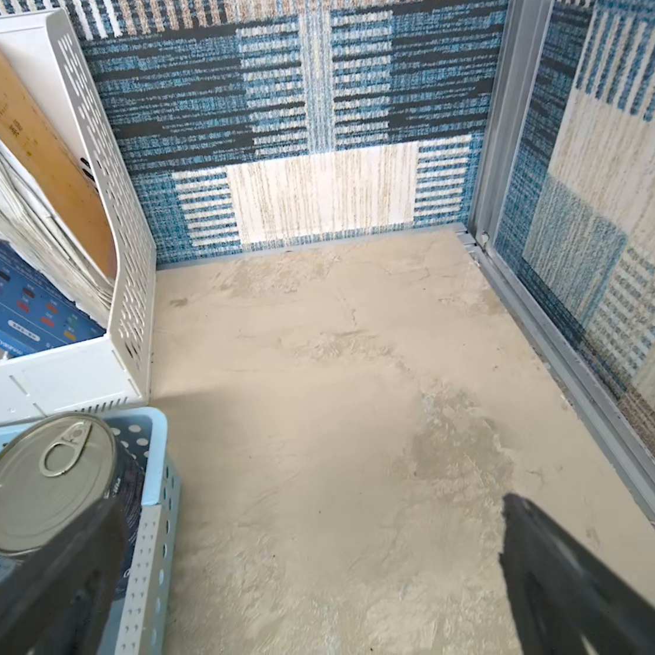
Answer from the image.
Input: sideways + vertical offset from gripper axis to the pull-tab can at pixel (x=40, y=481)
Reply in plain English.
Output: To line the gripper up with the pull-tab can at pixel (x=40, y=481) in its own frame, it should move 6.0 in left and 3.8 in down.
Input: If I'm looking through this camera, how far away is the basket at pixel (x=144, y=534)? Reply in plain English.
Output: Measured from the camera, the basket at pixel (x=144, y=534) is 8.7 in away.
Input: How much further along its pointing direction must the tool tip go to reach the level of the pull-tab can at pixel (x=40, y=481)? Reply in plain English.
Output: Measured along the approach axis, the fingertips are short of the pull-tab can at pixel (x=40, y=481) by 3.6 in.
